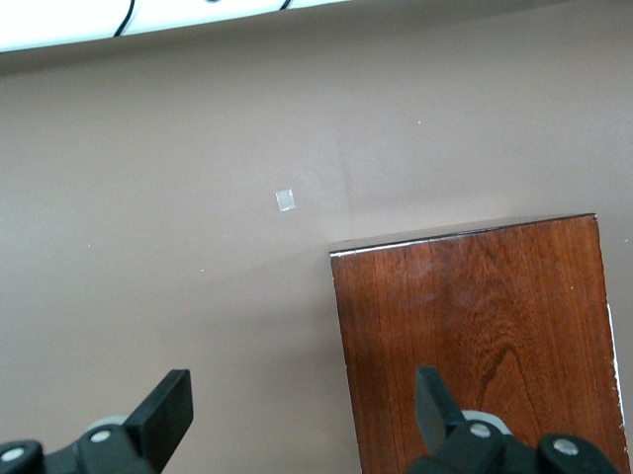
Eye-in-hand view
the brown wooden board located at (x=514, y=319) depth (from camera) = 0.36 metres.
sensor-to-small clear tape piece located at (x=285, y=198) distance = 0.58 metres.
